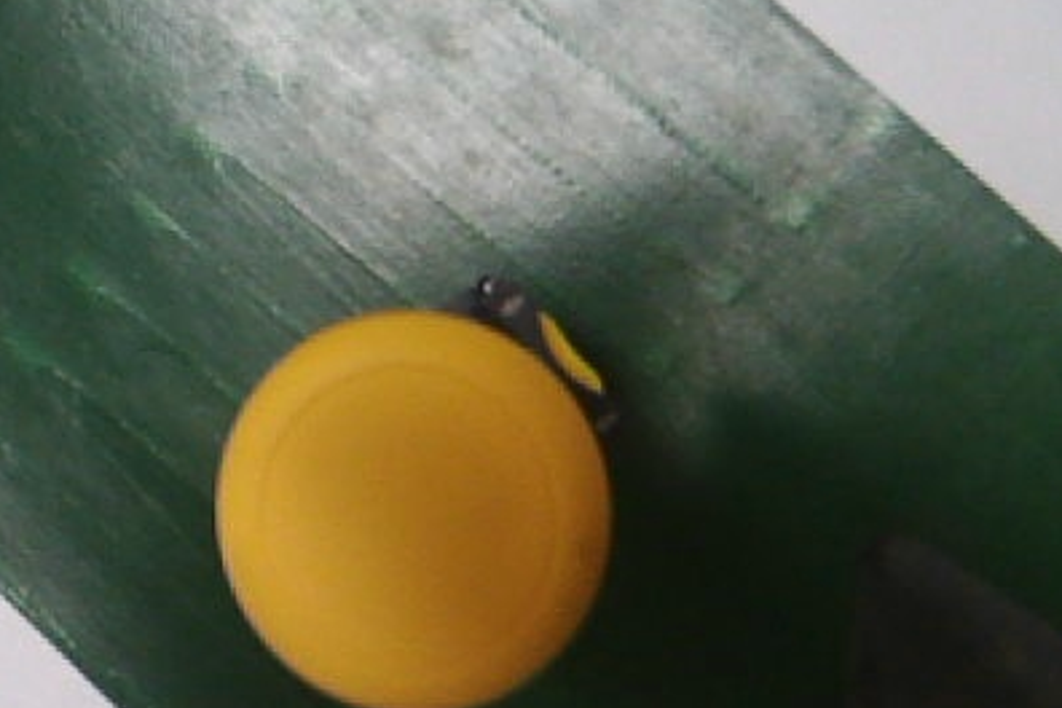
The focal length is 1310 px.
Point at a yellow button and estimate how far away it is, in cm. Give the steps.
Pixel: (414, 510)
Edge pixels: (218, 513), (610, 513)
Apparent size = 610 − 218 = 392 px
Real size ≈ 4.0 cm
Depth = focal length × real size ÷ apparent size = 1310 × 4.0 ÷ 392 = 13.4 cm
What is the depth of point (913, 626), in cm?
10.3
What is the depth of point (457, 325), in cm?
13.5
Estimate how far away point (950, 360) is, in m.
0.182
